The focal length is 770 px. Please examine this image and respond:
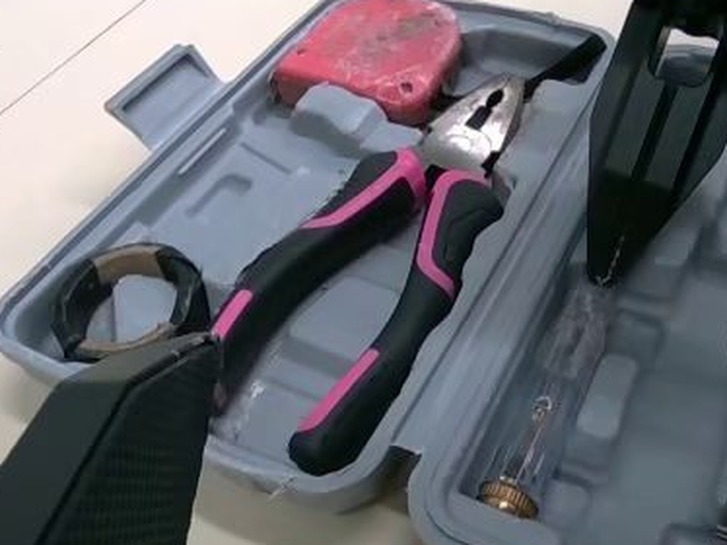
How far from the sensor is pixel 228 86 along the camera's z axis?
0.852 ft

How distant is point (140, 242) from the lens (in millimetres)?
228

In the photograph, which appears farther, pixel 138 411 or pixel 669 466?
pixel 669 466

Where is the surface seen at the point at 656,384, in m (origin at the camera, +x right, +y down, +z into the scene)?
(0.071, 0.027, 0.181)

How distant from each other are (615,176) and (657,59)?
0.100 feet

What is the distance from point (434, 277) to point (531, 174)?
0.150 feet

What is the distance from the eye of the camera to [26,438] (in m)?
0.070

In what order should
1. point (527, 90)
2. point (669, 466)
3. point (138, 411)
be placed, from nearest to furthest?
1. point (138, 411)
2. point (669, 466)
3. point (527, 90)

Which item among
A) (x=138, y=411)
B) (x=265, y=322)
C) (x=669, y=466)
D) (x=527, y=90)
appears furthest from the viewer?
(x=527, y=90)

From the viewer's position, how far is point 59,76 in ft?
1.075

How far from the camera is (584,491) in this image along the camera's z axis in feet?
0.543

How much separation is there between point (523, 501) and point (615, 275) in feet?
0.222

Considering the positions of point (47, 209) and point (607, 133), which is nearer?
point (607, 133)

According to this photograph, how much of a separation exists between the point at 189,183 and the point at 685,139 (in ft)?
0.477

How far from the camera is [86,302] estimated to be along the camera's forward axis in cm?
21.7

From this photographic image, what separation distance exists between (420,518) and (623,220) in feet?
0.295

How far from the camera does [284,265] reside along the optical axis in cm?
20.9

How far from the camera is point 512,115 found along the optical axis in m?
0.242

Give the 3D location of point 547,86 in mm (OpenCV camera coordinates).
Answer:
(60, -61, 248)

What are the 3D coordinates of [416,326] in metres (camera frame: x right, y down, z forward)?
(0.013, 0.013, 0.190)

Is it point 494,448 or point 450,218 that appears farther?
point 450,218

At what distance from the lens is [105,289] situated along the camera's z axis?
0.221 meters

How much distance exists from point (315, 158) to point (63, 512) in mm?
198
